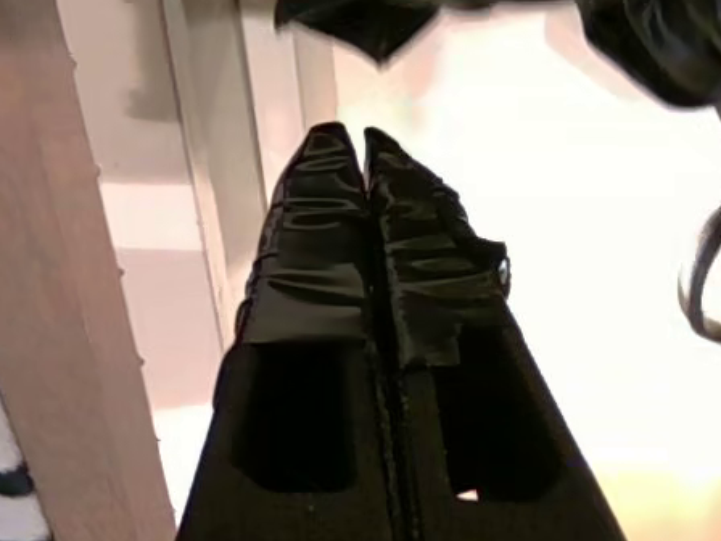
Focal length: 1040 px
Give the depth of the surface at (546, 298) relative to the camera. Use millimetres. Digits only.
338

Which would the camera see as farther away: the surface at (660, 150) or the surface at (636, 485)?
surface at (636, 485)

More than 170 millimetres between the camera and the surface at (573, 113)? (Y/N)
Y

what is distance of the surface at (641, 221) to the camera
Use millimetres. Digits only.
322

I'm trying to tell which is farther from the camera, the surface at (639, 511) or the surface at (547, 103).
surface at (639, 511)

